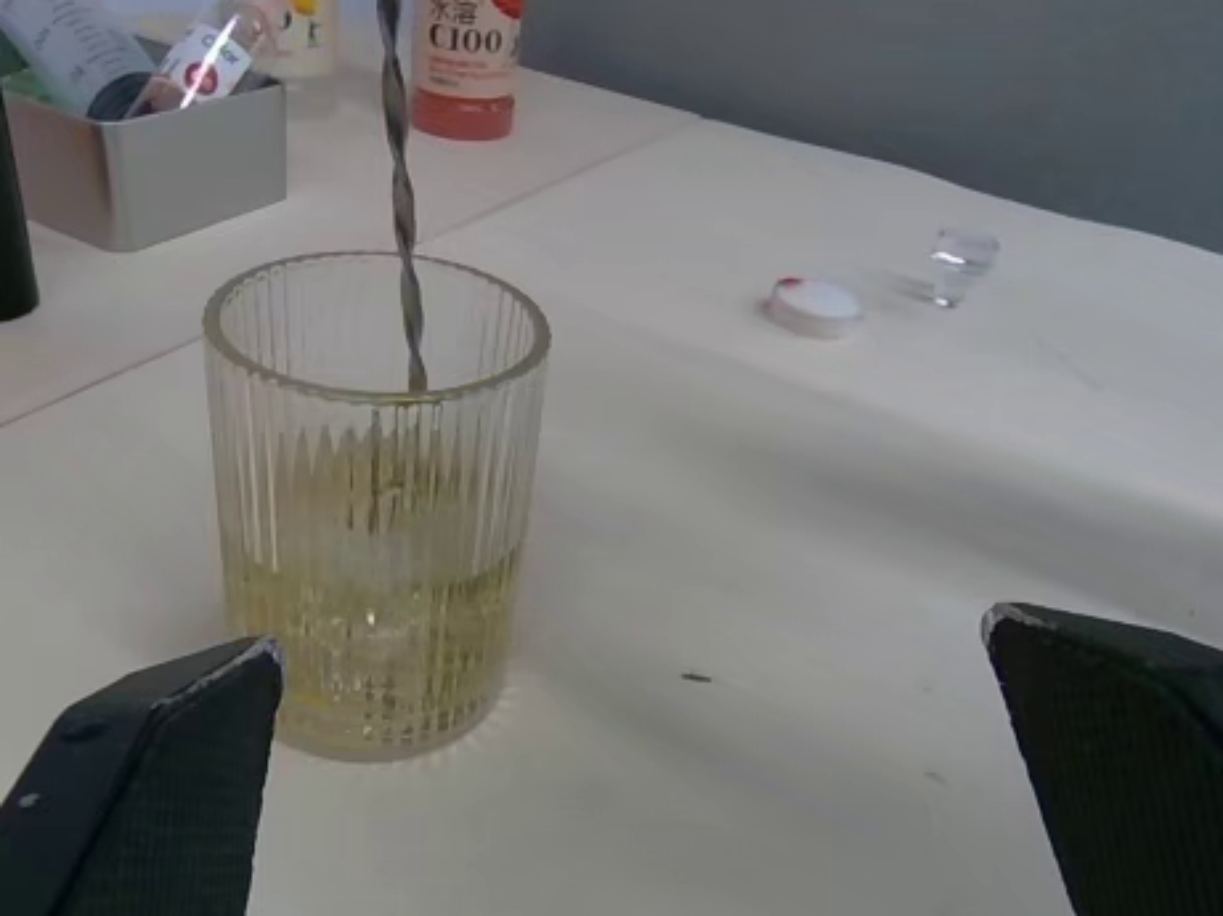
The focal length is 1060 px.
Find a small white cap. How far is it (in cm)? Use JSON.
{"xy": [813, 309], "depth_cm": 45.4}
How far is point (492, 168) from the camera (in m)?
0.59
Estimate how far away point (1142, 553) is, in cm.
34.7
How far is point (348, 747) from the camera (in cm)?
23.3
